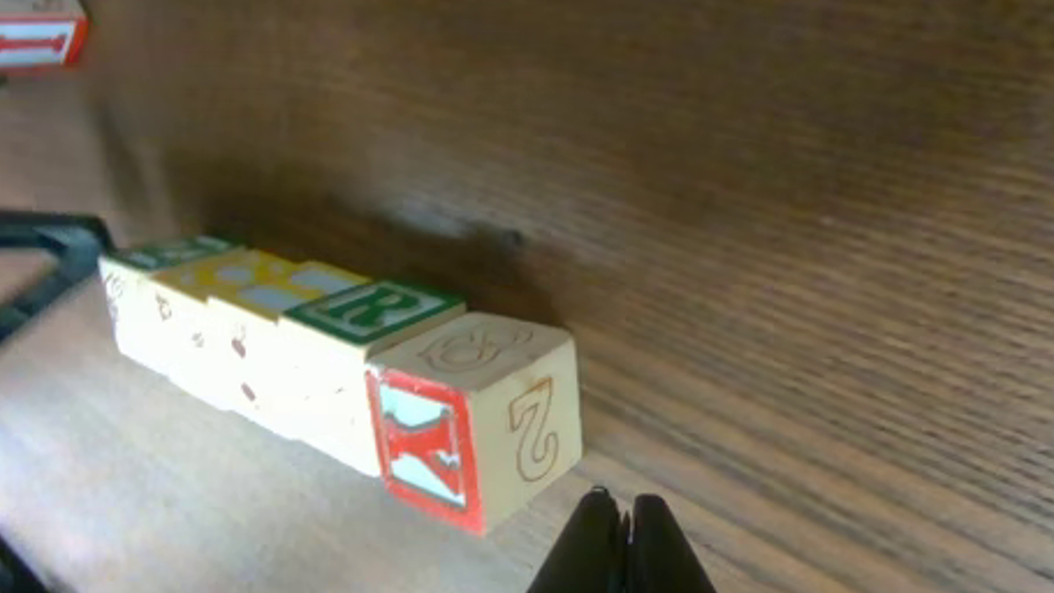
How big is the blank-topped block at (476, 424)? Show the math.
True size: about 4.4 cm
Edge pixels: (466, 316), (487, 528)
Size in the image = sqrt((487 - 466)^2 + (528 - 316)^2) = 213 px
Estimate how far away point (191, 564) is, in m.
0.322
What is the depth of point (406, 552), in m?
0.216
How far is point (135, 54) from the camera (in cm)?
23.0
